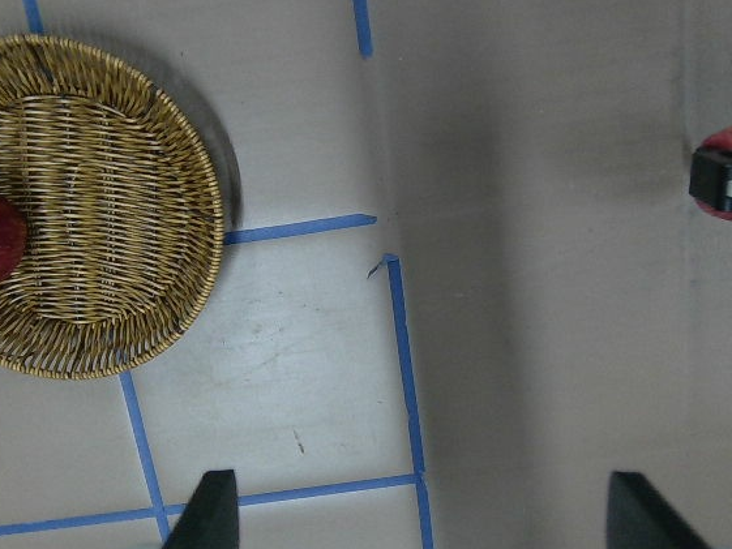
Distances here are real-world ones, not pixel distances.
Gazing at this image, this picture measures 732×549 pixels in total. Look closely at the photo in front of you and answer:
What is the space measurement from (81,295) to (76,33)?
0.658 feet

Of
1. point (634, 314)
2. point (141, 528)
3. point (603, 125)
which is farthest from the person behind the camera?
point (141, 528)

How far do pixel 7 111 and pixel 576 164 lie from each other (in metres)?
0.439

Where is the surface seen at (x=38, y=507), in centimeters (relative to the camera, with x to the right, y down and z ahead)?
(-30.1, 21.5, 55.4)

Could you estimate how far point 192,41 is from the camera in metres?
0.456

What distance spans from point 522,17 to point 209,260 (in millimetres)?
295

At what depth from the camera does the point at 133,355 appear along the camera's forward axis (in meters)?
0.480

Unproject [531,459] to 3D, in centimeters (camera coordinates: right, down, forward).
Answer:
(15.0, 16.8, 54.7)

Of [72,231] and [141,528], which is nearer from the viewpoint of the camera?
[72,231]

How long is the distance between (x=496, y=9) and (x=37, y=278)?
0.414 meters

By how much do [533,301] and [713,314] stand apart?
155 millimetres

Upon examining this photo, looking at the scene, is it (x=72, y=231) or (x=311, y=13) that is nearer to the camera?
(x=311, y=13)

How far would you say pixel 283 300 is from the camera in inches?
19.97

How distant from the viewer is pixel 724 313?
0.515 metres

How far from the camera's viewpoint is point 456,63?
1.516ft

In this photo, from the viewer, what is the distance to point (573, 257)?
0.501m

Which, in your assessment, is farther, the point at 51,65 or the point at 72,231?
the point at 72,231

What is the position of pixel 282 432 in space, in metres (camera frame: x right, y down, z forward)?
(-0.074, 0.140, 0.538)

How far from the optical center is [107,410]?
530mm

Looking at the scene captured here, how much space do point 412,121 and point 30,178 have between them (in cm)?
30.0

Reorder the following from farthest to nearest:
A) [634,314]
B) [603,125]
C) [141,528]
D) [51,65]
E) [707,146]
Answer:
[141,528]
[634,314]
[603,125]
[51,65]
[707,146]

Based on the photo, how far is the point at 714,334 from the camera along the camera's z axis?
519 millimetres

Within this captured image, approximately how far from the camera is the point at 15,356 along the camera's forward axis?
47.8cm
